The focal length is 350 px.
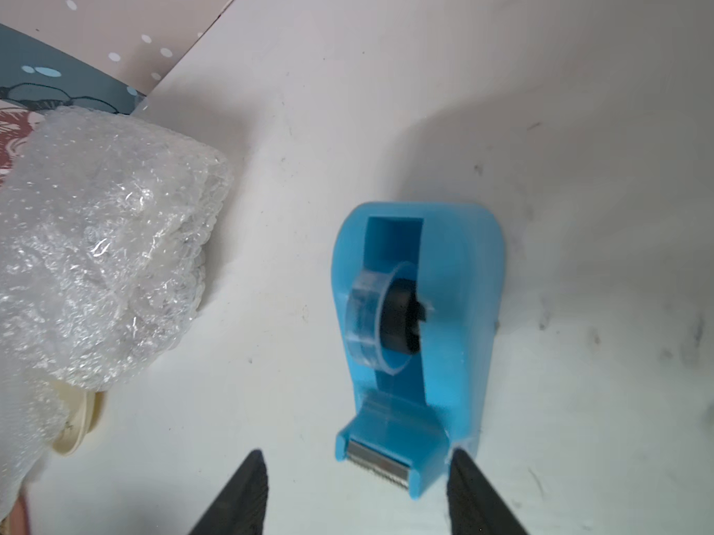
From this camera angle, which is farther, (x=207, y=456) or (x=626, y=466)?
(x=207, y=456)

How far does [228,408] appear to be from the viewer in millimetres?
235

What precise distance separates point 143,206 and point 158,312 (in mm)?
61

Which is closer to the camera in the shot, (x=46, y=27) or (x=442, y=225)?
(x=442, y=225)

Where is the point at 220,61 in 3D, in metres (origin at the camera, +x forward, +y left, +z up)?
(0.243, 0.095, 0.133)

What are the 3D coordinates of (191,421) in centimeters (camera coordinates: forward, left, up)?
(25.9, 12.3, -10.7)

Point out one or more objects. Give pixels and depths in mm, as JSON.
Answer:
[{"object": "blue tape dispenser", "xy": [417, 312], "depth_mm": 118}]

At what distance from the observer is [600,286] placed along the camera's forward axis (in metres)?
0.12

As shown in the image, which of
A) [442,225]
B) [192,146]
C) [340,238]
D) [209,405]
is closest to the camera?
[442,225]

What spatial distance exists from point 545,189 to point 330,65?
12.6cm

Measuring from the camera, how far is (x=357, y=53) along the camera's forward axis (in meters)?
0.18

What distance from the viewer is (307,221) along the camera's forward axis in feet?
0.65

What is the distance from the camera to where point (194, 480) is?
256 mm

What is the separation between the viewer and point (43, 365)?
0.813ft

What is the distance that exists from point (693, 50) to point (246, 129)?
0.697ft

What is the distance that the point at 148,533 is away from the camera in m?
0.29

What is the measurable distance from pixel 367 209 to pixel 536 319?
2.96 inches

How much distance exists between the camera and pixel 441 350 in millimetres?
118
